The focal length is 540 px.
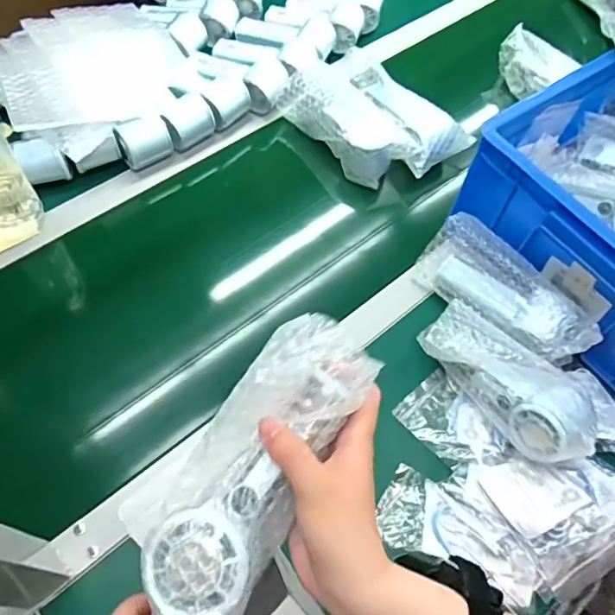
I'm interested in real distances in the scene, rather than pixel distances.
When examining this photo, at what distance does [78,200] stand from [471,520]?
58.2cm

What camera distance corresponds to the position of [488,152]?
569 mm

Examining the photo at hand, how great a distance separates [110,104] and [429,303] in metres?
0.465

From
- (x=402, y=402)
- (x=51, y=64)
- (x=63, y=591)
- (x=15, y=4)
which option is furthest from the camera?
(x=15, y=4)

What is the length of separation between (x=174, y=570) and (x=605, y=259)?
0.456 m

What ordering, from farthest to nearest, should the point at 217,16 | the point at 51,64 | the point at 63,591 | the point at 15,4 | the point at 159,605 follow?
1. the point at 15,4
2. the point at 217,16
3. the point at 51,64
4. the point at 63,591
5. the point at 159,605

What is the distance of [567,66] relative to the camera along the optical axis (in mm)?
778

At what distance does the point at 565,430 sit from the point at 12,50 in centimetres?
78.6

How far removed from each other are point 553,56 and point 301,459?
30.10 inches

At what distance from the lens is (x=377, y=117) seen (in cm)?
72.5

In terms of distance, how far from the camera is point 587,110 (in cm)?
69.5

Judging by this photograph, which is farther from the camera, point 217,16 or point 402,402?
point 217,16

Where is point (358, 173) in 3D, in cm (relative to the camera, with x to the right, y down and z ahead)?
(6.7, -17.9, 72.1)

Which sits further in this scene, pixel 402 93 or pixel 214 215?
pixel 214 215

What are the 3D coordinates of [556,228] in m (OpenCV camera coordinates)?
(0.249, -0.079, 0.540)

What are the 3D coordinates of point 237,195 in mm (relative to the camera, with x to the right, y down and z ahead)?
(-165, -266, 1286)

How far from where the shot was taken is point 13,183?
0.607 metres

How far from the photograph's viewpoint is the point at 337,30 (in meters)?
0.828

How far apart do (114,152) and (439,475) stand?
0.551 m

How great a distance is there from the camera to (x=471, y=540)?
0.495m

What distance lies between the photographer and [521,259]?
0.595m

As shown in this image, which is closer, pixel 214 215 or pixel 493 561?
pixel 493 561

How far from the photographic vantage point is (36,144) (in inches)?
25.82
